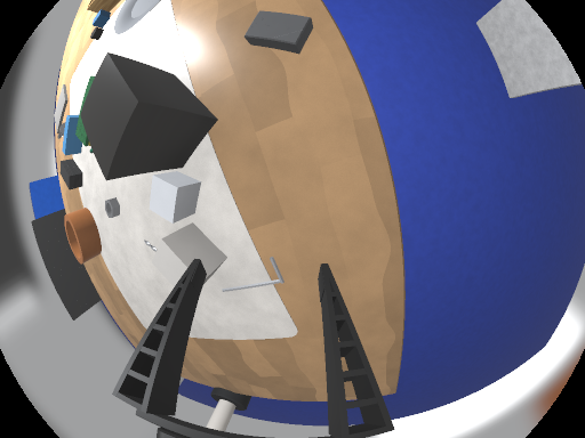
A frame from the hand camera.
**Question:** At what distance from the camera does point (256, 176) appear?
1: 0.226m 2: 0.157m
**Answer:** 2: 0.157m

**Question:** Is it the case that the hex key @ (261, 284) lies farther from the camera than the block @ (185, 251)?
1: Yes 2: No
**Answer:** 1: Yes

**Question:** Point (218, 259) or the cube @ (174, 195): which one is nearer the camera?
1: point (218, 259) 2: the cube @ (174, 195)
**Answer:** 2: the cube @ (174, 195)

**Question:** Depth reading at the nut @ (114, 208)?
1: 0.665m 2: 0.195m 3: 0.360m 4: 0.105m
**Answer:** 2: 0.195m

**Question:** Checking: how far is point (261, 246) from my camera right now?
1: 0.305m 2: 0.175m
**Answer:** 2: 0.175m

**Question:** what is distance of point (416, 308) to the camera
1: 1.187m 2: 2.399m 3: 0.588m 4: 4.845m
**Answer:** 1: 1.187m

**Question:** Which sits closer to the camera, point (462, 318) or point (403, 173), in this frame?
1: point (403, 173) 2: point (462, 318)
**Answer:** 1: point (403, 173)

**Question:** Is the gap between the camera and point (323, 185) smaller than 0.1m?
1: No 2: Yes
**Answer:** 1: No

